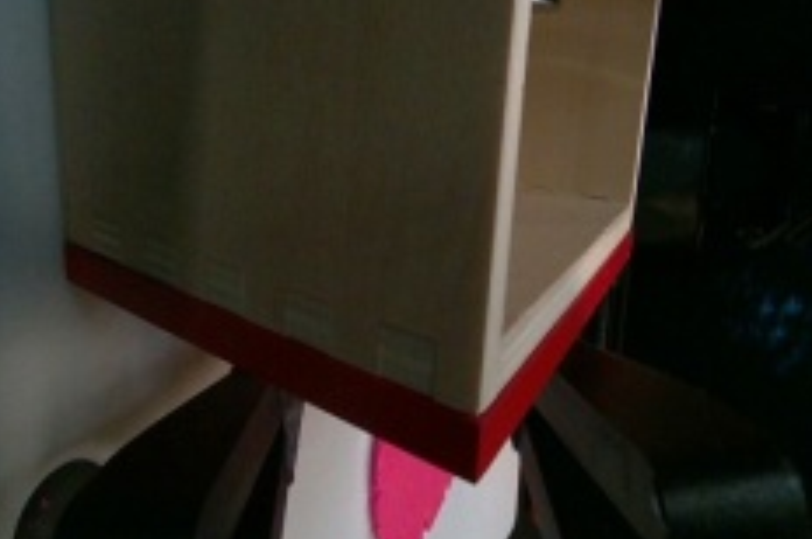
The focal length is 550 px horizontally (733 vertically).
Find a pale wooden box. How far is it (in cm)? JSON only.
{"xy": [288, 47], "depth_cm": 6.7}
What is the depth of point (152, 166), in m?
0.081
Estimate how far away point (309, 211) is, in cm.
6.9
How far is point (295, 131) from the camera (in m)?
0.068
